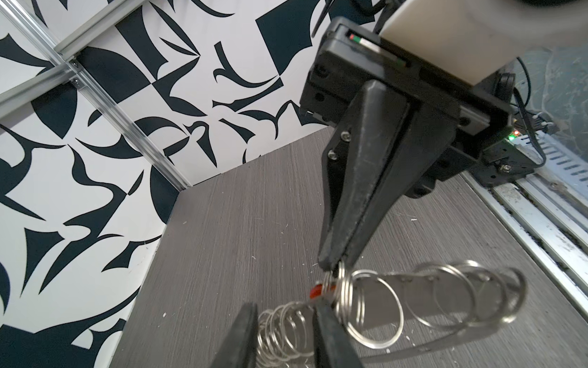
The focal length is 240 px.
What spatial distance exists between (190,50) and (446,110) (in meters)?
0.65

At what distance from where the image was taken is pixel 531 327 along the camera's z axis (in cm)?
26.1

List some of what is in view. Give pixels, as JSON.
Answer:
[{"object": "keyring", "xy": [347, 297]}, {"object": "red tag", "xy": [317, 292]}]

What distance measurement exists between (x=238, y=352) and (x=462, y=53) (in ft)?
0.45

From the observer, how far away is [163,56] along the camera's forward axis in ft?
1.95

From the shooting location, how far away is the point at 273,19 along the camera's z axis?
0.56m

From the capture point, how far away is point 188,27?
559 millimetres

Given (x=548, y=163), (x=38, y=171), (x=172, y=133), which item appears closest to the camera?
(x=548, y=163)

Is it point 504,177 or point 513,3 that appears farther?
point 504,177

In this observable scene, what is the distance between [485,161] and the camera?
1.272ft

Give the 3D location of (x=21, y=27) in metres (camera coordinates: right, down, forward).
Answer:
(-0.620, -0.330, 0.507)

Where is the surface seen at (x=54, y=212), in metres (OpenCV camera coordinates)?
(-0.501, 0.055, 0.474)

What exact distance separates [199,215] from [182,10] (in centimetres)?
47.3

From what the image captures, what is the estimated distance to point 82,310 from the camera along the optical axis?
46.6cm

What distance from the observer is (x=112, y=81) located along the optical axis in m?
0.62

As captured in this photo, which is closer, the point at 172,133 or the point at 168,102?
the point at 168,102

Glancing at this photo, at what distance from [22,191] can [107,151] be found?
0.709ft

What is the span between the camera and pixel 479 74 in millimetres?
111
